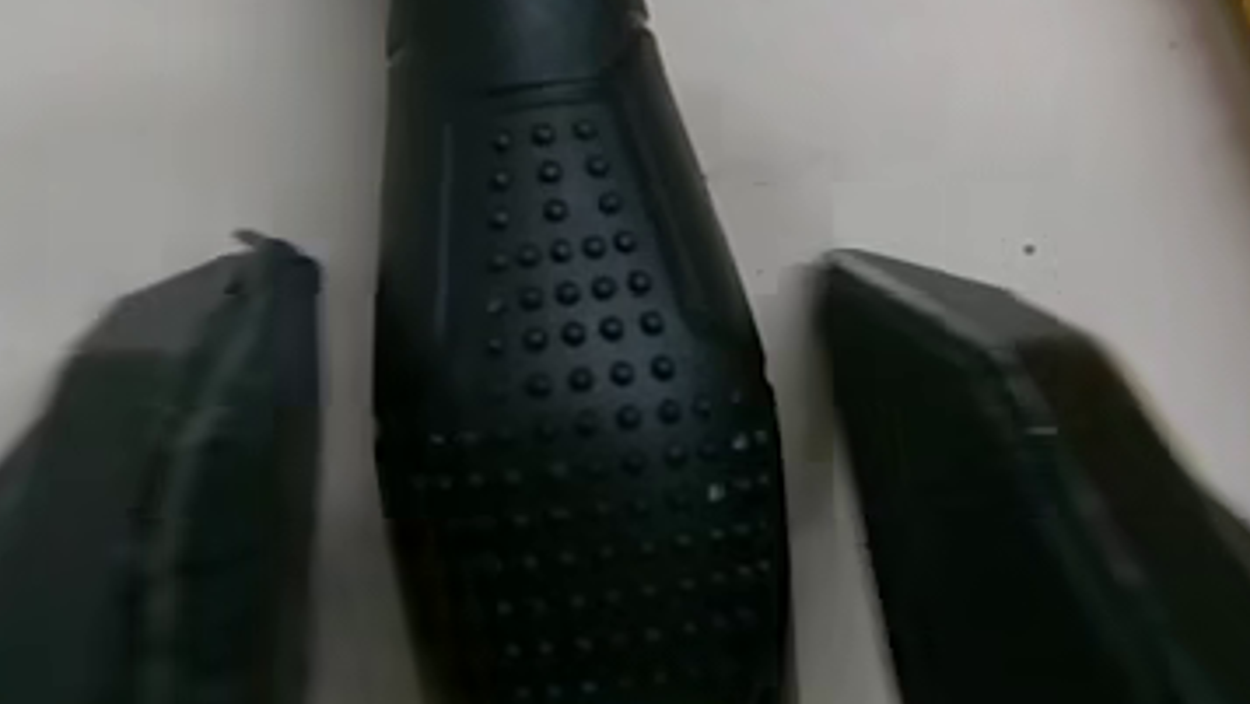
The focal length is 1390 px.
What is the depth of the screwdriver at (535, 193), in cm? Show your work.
Actual size ~ 2.2 cm
Edges: (384, 210), (701, 175)
Apparent size = sqrt((701 - 384)**2 + (210 - 175)**2) = 319 px
Distance from the camera = focal length * actual size / apparent size = 1390 * 2.2 / 319 = 9.6 cm
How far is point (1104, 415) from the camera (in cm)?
7.3
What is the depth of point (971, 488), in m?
0.077
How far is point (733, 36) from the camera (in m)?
0.105
